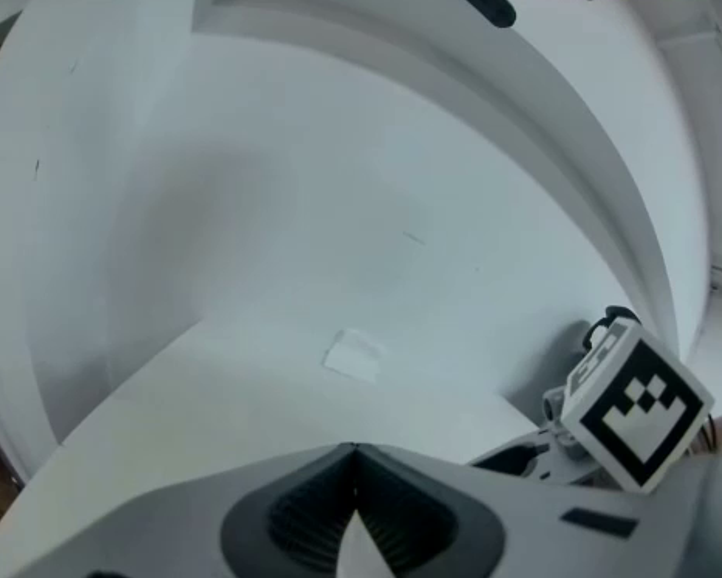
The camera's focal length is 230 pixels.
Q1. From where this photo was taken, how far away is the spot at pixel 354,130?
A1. 0.396 meters

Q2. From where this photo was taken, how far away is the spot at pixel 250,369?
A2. 0.306 meters

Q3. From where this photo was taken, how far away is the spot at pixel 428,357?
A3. 0.513 meters

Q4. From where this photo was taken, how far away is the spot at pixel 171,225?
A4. 0.349 meters

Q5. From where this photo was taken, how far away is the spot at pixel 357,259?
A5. 0.437 meters

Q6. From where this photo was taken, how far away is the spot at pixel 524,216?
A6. 0.508 meters

